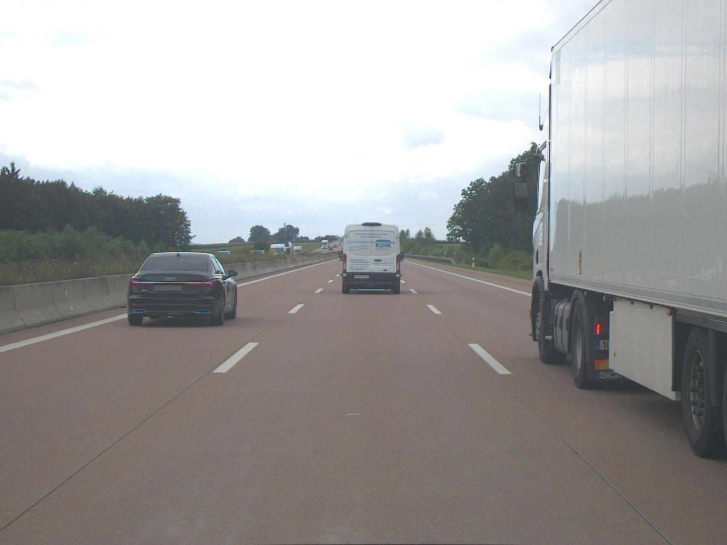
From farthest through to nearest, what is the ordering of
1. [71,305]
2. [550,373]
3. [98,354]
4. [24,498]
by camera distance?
[71,305], [98,354], [550,373], [24,498]

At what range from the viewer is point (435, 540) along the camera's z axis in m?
8.29

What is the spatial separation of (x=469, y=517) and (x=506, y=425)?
4.62 meters

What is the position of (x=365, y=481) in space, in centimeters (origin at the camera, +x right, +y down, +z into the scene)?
(1, 137, 1027)

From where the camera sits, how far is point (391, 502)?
31.0 ft

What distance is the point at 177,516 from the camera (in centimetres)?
887

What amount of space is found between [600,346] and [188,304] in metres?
12.4

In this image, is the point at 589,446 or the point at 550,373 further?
the point at 550,373

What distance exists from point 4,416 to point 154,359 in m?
7.14

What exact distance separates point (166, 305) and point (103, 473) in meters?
17.2

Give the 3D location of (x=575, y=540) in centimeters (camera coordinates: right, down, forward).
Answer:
(112, 141, 823)

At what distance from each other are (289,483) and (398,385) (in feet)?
24.0

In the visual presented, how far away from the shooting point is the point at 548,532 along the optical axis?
8491 mm

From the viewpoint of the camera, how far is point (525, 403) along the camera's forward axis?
15.5m

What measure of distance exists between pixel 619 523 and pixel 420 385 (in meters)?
8.67

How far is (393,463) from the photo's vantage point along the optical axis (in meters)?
11.1

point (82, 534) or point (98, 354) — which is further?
point (98, 354)

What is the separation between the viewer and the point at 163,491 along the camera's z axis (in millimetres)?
9802

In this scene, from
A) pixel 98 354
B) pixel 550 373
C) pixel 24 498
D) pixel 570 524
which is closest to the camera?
pixel 570 524

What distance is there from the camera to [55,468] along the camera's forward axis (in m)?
10.9

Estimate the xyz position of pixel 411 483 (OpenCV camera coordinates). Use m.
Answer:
(0.32, 1.37, 10.16)

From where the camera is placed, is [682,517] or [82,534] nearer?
[82,534]

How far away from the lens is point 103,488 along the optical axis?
9.93 metres
